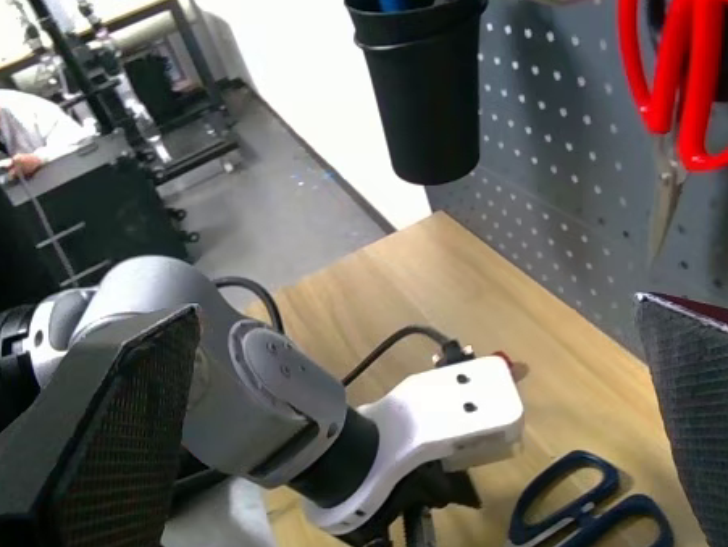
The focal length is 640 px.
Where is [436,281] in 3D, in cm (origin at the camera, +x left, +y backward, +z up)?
(-6.9, -61.3, -0.7)

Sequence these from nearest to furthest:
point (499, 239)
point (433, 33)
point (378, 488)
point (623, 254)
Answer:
1. point (378, 488)
2. point (433, 33)
3. point (623, 254)
4. point (499, 239)

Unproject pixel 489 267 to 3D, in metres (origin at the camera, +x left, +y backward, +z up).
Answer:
(-0.119, -0.608, 0.007)

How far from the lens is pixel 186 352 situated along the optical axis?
99 mm

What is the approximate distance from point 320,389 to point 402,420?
1.74 inches

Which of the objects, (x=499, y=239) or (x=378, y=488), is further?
(x=499, y=239)

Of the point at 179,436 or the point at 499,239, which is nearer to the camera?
the point at 179,436

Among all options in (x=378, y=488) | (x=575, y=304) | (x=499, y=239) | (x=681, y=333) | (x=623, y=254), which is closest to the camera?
(x=681, y=333)

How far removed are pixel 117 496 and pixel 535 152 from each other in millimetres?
436

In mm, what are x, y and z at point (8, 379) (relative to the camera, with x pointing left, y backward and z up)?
(142, -253, -43)

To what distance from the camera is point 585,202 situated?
1.417ft

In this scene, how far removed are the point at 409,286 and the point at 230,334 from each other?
0.371m

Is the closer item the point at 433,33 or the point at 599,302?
the point at 433,33

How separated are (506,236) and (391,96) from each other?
249 millimetres

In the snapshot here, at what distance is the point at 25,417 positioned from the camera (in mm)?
68

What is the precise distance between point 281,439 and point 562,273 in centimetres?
31.5

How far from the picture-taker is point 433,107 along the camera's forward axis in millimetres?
380

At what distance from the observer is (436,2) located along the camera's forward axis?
0.369 meters

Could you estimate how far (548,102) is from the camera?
1.352 feet

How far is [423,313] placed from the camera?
1.897 feet

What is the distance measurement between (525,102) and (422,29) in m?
0.122

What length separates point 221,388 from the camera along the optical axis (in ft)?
0.832

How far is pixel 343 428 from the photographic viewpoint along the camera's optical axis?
297mm
